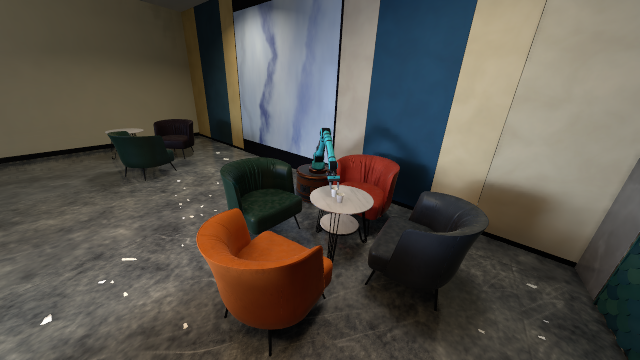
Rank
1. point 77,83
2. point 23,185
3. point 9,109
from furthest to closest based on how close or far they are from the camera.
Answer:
point 77,83
point 9,109
point 23,185

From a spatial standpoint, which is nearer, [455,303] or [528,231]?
[455,303]

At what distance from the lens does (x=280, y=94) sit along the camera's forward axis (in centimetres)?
425.0

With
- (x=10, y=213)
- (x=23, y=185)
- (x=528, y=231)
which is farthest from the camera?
(x=23, y=185)

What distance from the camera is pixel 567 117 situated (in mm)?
1982

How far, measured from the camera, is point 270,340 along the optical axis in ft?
4.416

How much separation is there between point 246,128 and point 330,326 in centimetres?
468.4

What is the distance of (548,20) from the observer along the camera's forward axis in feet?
6.272

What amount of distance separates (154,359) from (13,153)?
18.837 feet

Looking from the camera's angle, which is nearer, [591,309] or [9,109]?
[591,309]

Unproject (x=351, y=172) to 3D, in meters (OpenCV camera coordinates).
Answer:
(0.405, -0.096, 2.916)

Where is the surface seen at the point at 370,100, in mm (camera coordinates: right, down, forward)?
(696, -1096, 3124)

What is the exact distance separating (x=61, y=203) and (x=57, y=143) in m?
2.881

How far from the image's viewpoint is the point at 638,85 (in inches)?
67.23

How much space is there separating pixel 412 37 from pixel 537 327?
2899 millimetres

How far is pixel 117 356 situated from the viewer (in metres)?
1.328

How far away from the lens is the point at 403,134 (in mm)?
2949

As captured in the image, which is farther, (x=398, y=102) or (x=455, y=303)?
(x=398, y=102)

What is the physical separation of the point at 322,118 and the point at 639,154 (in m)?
3.261

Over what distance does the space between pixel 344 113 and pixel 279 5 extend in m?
2.148

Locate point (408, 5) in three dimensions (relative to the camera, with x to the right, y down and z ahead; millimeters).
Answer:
(993, -1958, 2544)

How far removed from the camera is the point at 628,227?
1.708 m

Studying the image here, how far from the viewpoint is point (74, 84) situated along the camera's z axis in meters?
4.639
